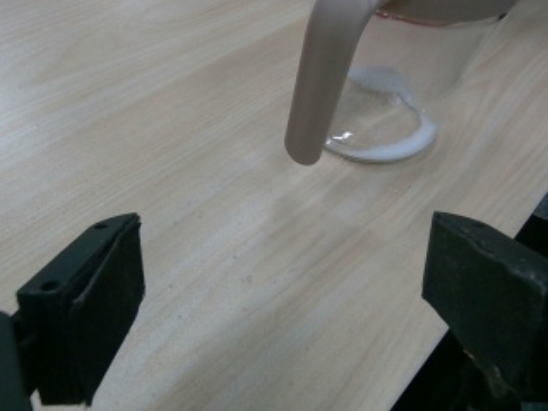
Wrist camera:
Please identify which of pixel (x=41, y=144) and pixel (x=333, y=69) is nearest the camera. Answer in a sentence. Pixel (x=333, y=69) is nearer.
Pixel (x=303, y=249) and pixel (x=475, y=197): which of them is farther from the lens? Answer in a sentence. Pixel (x=475, y=197) is farther.
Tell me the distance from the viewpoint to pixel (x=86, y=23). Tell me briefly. 24.9 centimeters, roughly.
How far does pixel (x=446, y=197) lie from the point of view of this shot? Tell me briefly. Roughly 18.7 centimeters.
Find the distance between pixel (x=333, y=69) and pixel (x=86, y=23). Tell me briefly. Approximately 21.0 centimeters.
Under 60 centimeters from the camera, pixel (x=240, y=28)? yes
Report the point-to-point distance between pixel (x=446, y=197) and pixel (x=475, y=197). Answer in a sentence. My estimate is 1.5 centimeters.
